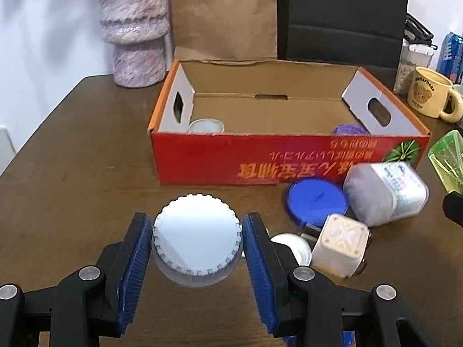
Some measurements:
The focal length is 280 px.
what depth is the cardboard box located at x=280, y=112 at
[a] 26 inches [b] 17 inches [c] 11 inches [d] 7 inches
[b] 17 inches
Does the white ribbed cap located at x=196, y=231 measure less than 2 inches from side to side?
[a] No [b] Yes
[b] Yes
